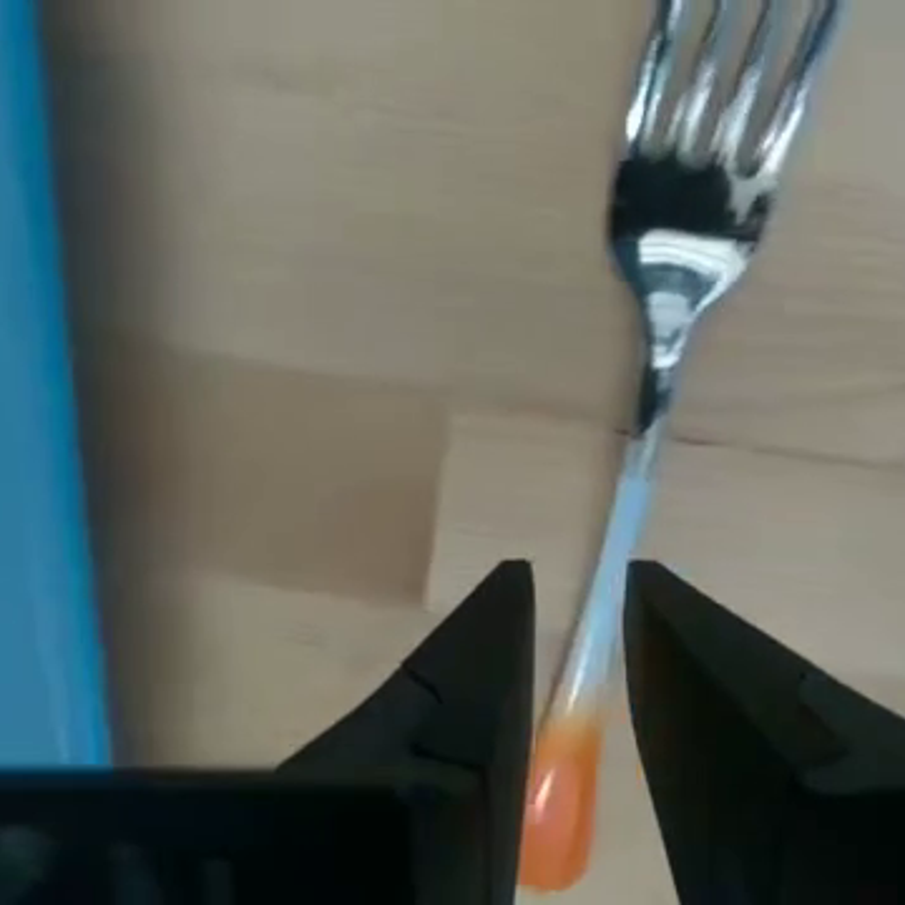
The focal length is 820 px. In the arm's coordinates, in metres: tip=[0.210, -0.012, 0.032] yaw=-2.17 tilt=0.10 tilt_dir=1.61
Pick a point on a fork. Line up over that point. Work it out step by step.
Fork: pixel (702, 167)
Spot straight below the gripper: (591, 427)
Offset right in the image ≈ 0.017 m
Offset up in the image ≈ 0.049 m
Image right, in the arm's axes = (cos(yaw), sin(yaw)) = (cos(-2.17), sin(-2.17)) = (-0.564, -0.826)
Image up, in the arm's axes = (-sin(yaw), cos(yaw)) = (0.826, -0.564)
Move = offset right * image right + offset up * image up = 0.017 * (-0.564, -0.826) + 0.049 * (0.826, -0.564) = (0.031, -0.042) m
Goal = tip + move = (0.210, -0.012) + (0.031, -0.042) = (0.241, -0.054) m
Length of the move = sqrt(0.031^2 + (-0.042)^2) = 0.052 m
Lined up to begin with (within 0.02 m)? 0.052 >= 0.02, so no
